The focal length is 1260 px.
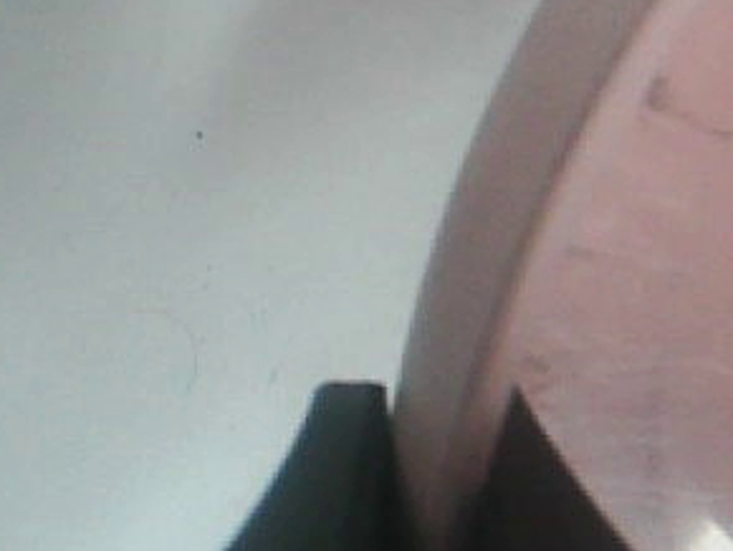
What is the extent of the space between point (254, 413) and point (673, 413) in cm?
11.9

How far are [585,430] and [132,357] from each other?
0.111m

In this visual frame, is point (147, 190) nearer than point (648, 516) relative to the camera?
No

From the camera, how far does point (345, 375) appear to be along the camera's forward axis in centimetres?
23.8

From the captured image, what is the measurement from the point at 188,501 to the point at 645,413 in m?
0.127

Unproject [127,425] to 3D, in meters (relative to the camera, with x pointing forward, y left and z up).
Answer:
(0.217, 0.040, -0.025)

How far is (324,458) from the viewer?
10.0cm

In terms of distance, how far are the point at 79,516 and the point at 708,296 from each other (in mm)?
134

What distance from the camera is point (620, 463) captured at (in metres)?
0.121

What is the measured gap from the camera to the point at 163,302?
0.211 meters

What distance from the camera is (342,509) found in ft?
0.303

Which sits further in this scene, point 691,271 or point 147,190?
point 147,190

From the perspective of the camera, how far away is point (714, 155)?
111 millimetres

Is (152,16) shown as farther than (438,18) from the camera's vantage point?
No

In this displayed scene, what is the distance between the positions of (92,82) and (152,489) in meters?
0.074

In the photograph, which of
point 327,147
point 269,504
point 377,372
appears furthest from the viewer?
point 377,372

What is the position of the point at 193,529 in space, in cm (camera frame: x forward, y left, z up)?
(23.3, 3.1, -4.5)

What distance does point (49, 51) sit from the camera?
18.4cm

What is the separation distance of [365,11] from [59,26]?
0.053 meters

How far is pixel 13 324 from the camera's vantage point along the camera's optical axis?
7.82 inches

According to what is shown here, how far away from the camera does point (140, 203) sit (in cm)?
20.2

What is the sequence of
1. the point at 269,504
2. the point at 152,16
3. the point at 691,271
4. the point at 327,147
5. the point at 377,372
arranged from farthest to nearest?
the point at 377,372, the point at 327,147, the point at 152,16, the point at 691,271, the point at 269,504

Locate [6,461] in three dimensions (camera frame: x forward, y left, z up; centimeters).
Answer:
(20.7, 5.7, -2.9)
